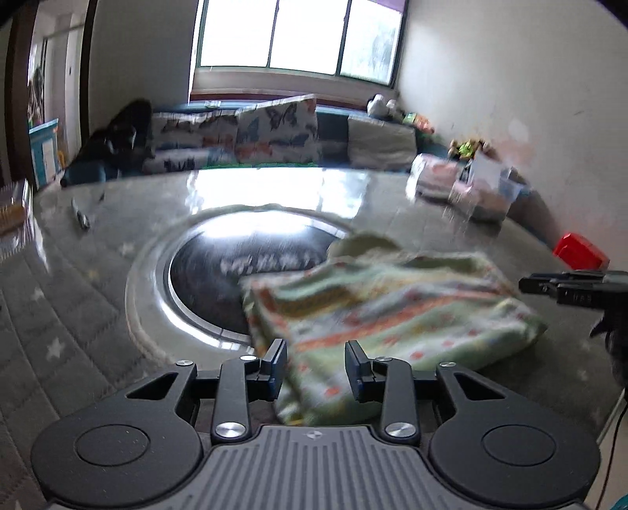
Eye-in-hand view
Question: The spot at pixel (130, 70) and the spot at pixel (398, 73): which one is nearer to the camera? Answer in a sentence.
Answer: The nearer to the camera, of the spot at pixel (130, 70) and the spot at pixel (398, 73), is the spot at pixel (130, 70).

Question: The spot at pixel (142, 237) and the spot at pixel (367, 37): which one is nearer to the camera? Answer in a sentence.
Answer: The nearer to the camera, of the spot at pixel (142, 237) and the spot at pixel (367, 37), is the spot at pixel (142, 237).

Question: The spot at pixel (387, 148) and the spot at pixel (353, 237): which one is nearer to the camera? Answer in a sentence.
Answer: The nearer to the camera, of the spot at pixel (387, 148) and the spot at pixel (353, 237), is the spot at pixel (353, 237).

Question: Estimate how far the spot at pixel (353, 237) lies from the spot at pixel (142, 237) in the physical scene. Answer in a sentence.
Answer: The segment joining the spot at pixel (142, 237) and the spot at pixel (353, 237) has a length of 0.27 metres.

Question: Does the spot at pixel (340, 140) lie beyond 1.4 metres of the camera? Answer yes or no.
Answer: Yes.

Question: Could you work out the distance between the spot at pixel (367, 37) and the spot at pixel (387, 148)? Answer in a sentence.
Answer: The distance separating the spot at pixel (367, 37) and the spot at pixel (387, 148) is roughly 1.53 metres.

